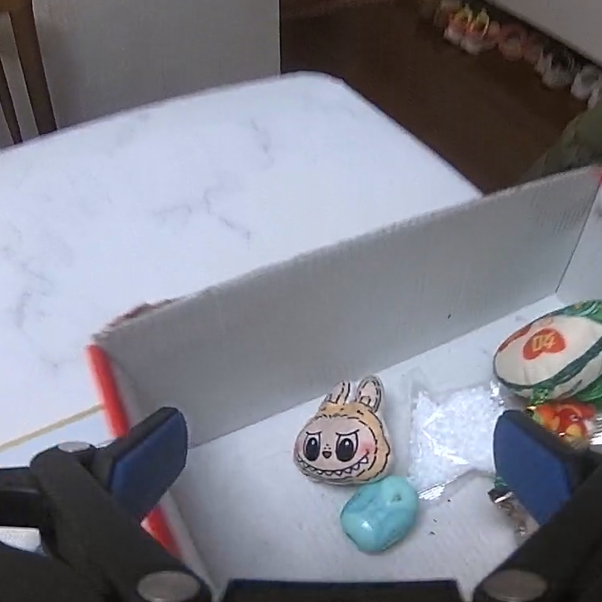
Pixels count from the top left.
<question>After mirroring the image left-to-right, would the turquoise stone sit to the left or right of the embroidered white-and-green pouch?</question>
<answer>right</answer>
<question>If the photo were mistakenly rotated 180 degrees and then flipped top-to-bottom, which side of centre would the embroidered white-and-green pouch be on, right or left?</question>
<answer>left</answer>
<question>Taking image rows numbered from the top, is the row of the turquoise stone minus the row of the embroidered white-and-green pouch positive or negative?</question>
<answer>positive</answer>
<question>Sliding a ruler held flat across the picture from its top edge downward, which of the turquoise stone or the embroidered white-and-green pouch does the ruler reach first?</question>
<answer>the embroidered white-and-green pouch</answer>
